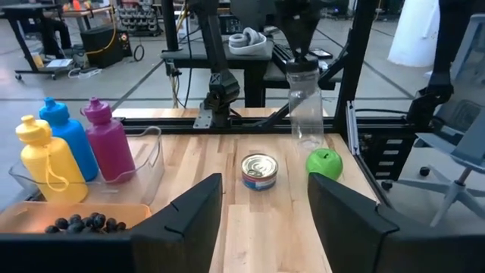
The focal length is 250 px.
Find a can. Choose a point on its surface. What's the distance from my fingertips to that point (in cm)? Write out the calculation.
Where the fingertips would meet: pixel (267, 181), depth ~ 11.0 cm
Can: pixel (258, 164), depth ~ 56.0 cm
Ahead = object depth - fingertip depth = 56.0 - 11.0 = 45.0 cm
Right of the fingertips ~ 2.2 cm
Down from the fingertips ~ 3.9 cm
Straight-line distance = sqrt(ahead**2 + right**2 + down**2) = sqrt(45.0**2 + 2.2**2 + 3.9**2) = 45.2 cm
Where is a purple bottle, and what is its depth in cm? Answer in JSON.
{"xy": [107, 136], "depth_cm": 50.7}
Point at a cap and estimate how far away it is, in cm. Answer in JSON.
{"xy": [53, 113], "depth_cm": 48.3}
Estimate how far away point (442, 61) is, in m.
0.639
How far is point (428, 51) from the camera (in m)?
3.894
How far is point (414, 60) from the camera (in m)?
4.022
